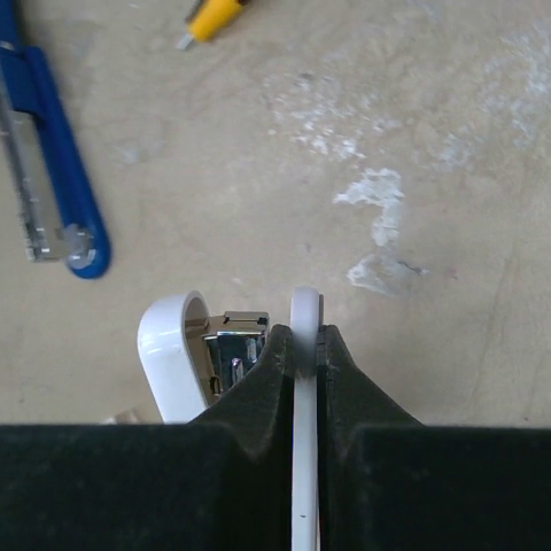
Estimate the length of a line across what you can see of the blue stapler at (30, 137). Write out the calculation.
Real size ≈ 3.8 cm
Edge pixels: (5, 145), (69, 127)
Size in the image = sqrt((69 - 5)^2 + (145 - 127)^2) = 66 px
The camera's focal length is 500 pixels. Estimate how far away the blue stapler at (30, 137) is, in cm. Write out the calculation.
Distance = focal length * real size / size in the image = 500 * 3.8 / 66 = 28.8 cm
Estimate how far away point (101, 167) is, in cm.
30.4
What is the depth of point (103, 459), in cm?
3.3
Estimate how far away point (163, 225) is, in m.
0.286
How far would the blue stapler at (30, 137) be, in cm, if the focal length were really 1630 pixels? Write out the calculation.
Distance = focal length * real size / size in the image = 1630 * 3.8 / 66 = 93.8 cm
